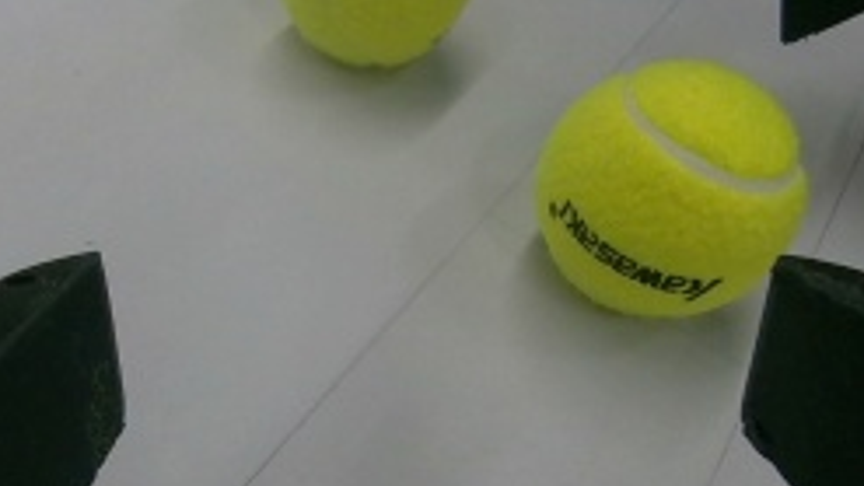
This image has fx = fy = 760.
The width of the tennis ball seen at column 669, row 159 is 6.1 centimetres.
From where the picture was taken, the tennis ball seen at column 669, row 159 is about 17.4 centimetres away.
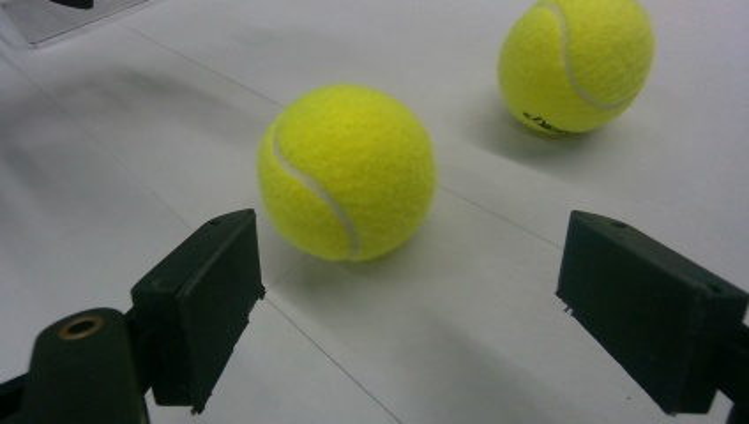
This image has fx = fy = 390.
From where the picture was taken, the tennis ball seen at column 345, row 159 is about 12.0 centimetres away.
